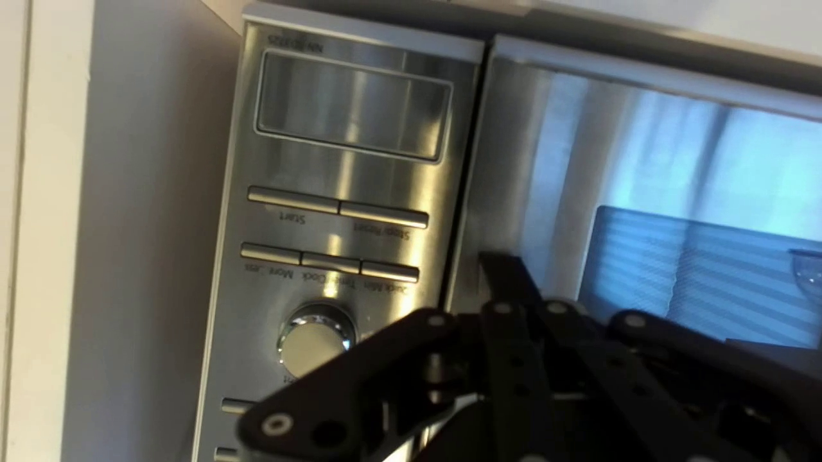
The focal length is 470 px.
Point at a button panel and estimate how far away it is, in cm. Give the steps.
Position in the image: (340, 177)
Edge pixels: (220, 231), (446, 258)
Apparent size = sqrt((446 - 220)^2 + (258 - 231)^2) = 228 px
Real size: about 8.3 cm
Depth = focal length * real size / apparent size = 470 * 8.3 / 228 = 17.1 cm
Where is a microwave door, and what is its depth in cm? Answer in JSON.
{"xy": [629, 174], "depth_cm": 17.5}
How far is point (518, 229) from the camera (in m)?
0.175
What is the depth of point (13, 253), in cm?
15.1
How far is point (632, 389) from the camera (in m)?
0.089
